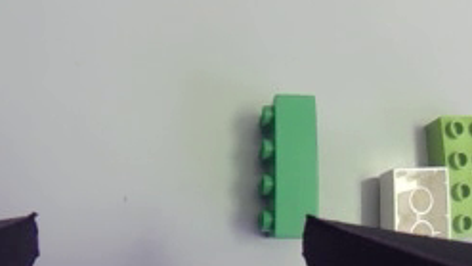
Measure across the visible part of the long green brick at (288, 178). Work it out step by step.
Real size: about 6.2 cm
Edge pixels: (288, 94), (288, 238)
Size in pixels = 238 - 94 = 144 px
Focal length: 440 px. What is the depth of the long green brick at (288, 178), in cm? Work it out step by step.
Distance from the camera = focal length * real size / size in pixels = 440 * 6.2 / 144 = 18.9 cm
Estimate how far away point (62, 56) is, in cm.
23.9
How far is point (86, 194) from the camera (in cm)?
21.6
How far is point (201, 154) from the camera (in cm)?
21.7
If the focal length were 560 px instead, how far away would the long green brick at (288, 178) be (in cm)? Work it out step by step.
Distance from the camera = focal length * real size / size in pixels = 560 * 6.2 / 144 = 24.1 cm
